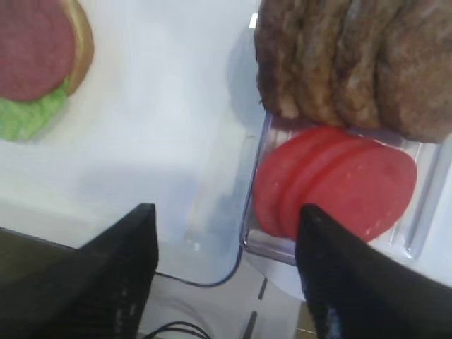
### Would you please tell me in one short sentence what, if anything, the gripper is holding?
The gripper isn't holding anything between its fingers.

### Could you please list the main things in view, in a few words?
Tomato slices, brown patties, a partly built sandwich with lettuce, a white surface, gripper fingers

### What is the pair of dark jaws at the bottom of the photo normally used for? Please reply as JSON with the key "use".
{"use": "grasping and moving objects"}

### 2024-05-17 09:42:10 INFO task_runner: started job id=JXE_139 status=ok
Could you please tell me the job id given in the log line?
JXE_139

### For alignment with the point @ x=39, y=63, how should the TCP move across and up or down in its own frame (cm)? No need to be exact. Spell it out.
fourteen centimetres left, four centimetres up

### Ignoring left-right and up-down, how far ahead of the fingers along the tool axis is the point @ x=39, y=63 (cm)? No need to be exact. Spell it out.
sixteen centimetres

